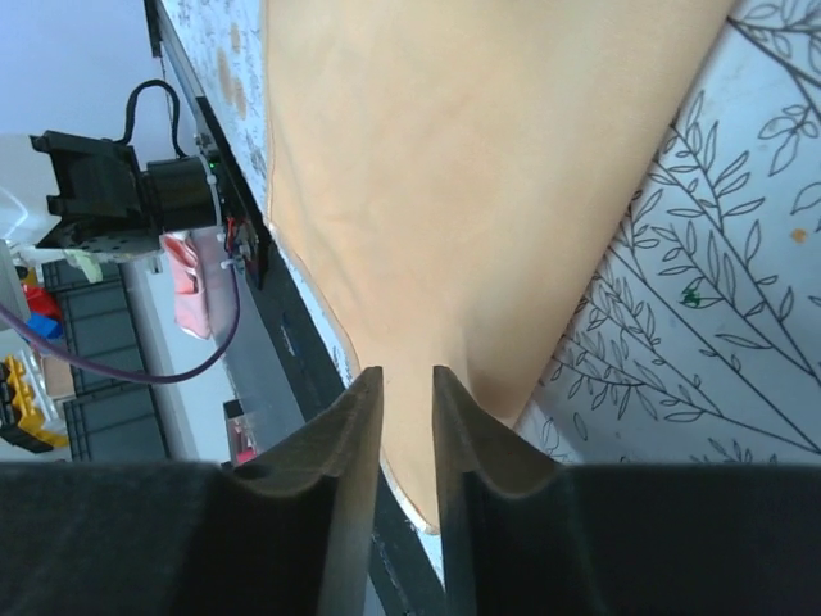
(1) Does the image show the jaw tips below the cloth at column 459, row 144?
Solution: yes
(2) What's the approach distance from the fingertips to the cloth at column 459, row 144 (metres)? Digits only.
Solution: 0.051
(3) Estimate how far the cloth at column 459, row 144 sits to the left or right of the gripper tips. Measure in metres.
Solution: right: 0.015
